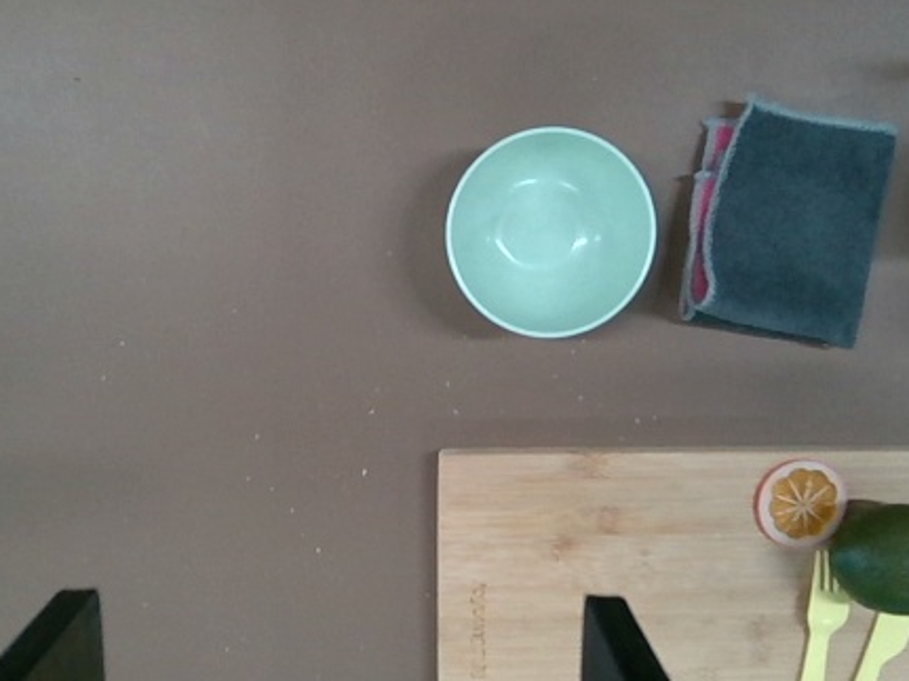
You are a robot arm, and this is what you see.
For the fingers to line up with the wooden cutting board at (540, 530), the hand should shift 10.3 cm to the right.
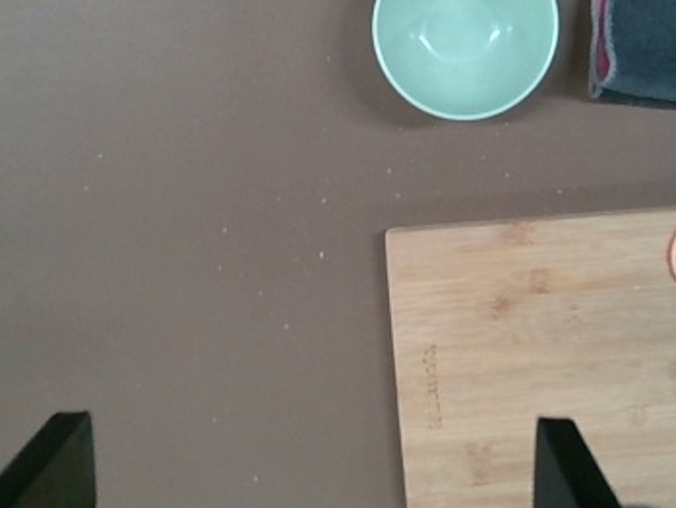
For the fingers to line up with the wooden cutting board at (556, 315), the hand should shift 15.1 cm to the right.
